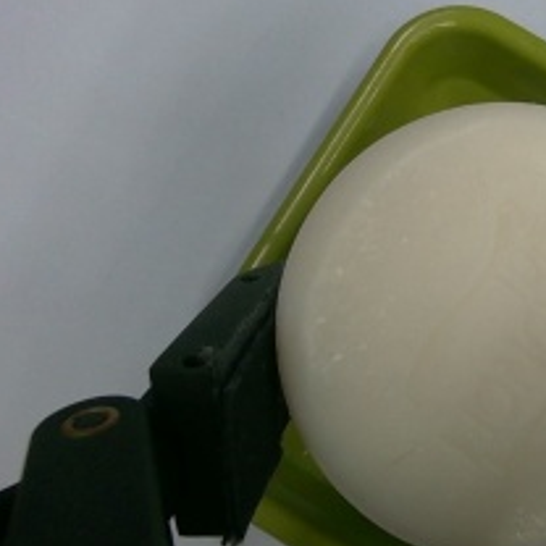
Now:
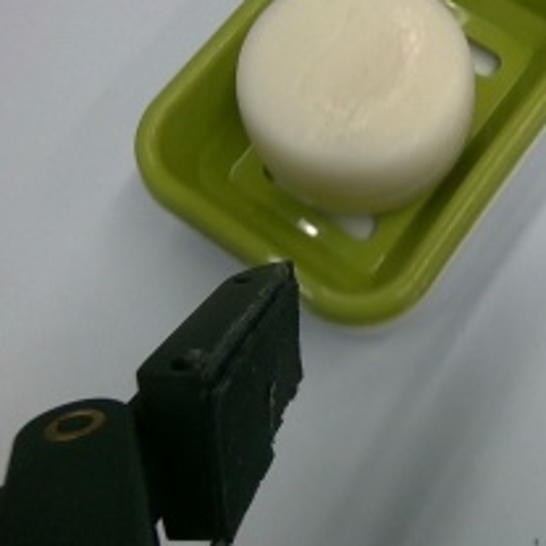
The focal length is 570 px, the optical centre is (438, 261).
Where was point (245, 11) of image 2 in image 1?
[279, 224]
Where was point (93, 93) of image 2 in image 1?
[86, 279]
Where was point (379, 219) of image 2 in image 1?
hidden
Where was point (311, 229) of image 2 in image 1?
hidden
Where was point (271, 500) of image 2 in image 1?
out of view
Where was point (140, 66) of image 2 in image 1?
[139, 239]
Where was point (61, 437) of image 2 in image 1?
on the gripper
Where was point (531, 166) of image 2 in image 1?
out of view
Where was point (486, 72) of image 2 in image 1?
out of view
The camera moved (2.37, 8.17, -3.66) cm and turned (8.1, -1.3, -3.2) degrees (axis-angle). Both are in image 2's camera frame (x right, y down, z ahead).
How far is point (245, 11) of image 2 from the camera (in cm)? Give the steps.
Same point in image 1: (279, 224)
Lens distortion: small
With the camera's turn undone = (279, 224) rotated by (-8.1, 1.3, 3.2) degrees = (293, 296)
Disparity in y = 296 - 11 = 285 px
Pixels from centre = 296 - 261 = 35 px
Depth = (focal length * move down - pixels from centre * move ahead) / disparity = (570 * 8.17 - 35 * (-3.66)) / 285 = (4656.9 - (-128.1)) / 285 = 4785 / 285 = 16.8 cm
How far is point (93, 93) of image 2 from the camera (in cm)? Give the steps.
Same point in image 1: (86, 279)
Lens distortion: small
With the camera's turn undone = (86, 279) rotated by (-8.1, 1.3, 3.2) degrees = (97, 340)
Disparity in y = 340 - 93 = 247 px
Pixels from centre = 340 - 261 = 79 px
Depth = (focal length * move down - pixels from centre * move ahead) / disparity = (570 * 8.17 - 79 * (-3.66)) / 247 = (4656.9 - (-289.14)) / 247 = 4946.04 / 247 = 20.0 cm
